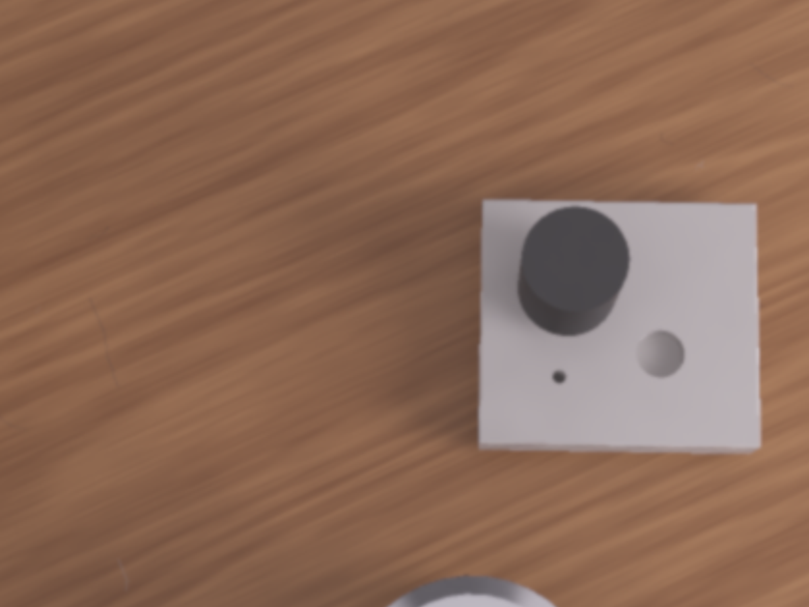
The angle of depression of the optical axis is 75 degrees.
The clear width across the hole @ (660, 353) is 15 millimeters.
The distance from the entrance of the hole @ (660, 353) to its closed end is 5 millimeters.
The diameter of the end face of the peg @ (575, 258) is 31 millimeters.
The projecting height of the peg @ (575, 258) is 32 millimeters.
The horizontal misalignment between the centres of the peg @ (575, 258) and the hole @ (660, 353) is 35 millimeters.
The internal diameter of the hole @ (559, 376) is 4 millimeters.
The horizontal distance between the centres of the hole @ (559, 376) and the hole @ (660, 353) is 32 millimeters.
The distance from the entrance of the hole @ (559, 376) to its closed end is 6 millimeters.
